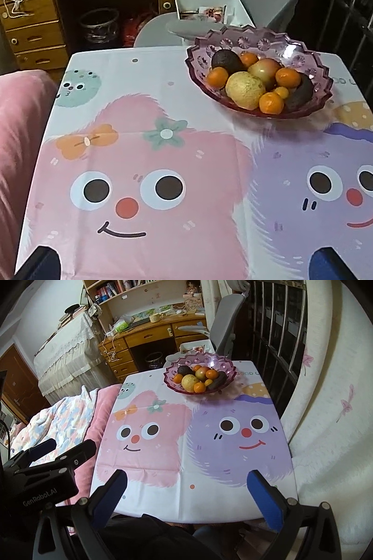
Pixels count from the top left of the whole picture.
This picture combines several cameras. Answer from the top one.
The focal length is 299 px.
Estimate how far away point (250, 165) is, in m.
0.468
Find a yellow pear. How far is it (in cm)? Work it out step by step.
Position in the image: (246, 89)
Endpoints: (227, 80), (259, 98)
Apparent size = √((259 - 227)² + (98 - 80)²) = 37 px
Actual size ≈ 6.1 cm
Depth = focal length · actual size / apparent size = 299 · 6.1 / 37 = 49.3 cm
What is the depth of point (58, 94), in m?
0.564
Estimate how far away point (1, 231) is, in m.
0.583
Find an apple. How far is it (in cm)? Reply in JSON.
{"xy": [266, 68], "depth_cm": 51.1}
